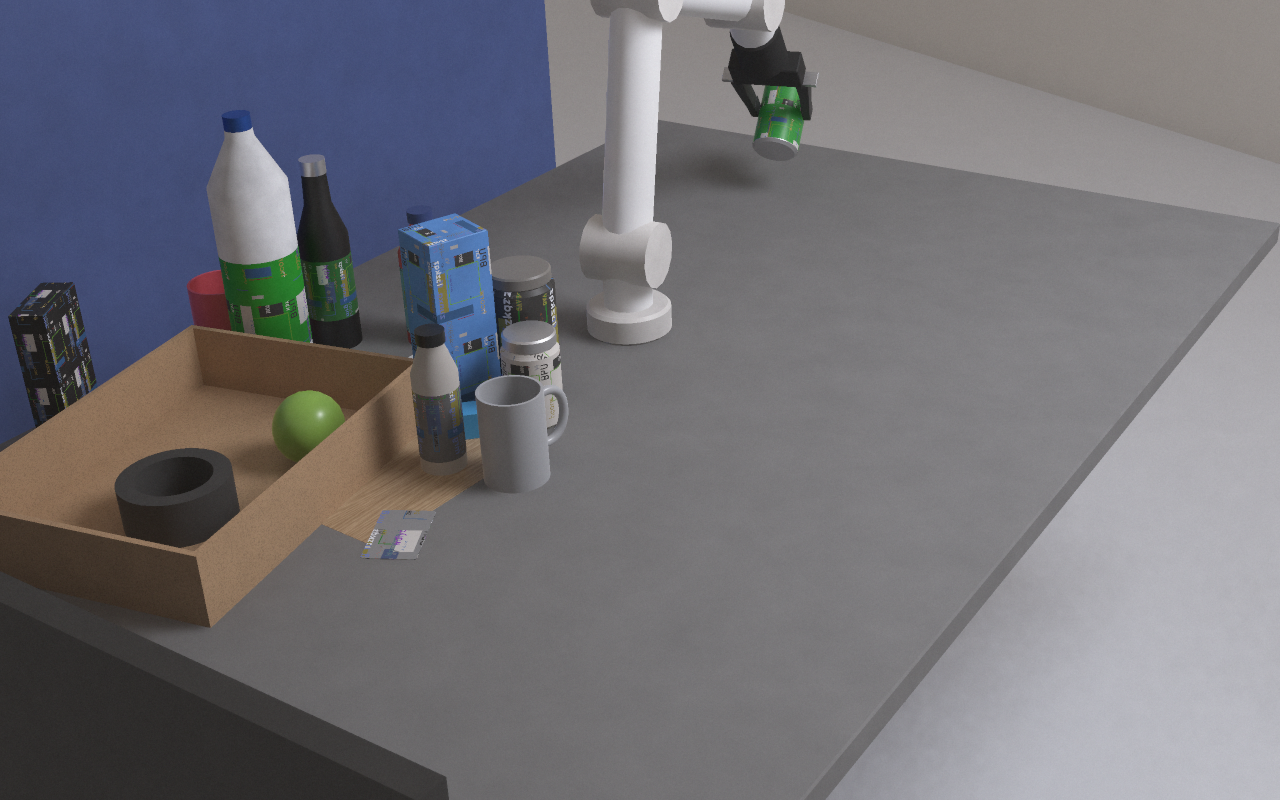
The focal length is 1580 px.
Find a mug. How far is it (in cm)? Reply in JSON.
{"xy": [516, 431], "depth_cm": 154.4}
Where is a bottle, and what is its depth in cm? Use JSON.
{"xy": [256, 237], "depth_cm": 171.8}
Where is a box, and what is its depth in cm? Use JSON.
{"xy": [453, 293], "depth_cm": 165.1}
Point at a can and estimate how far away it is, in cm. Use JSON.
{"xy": [779, 124], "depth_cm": 223.3}
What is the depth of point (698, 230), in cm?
218.3
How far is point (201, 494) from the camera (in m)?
1.50
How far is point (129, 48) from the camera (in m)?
2.00
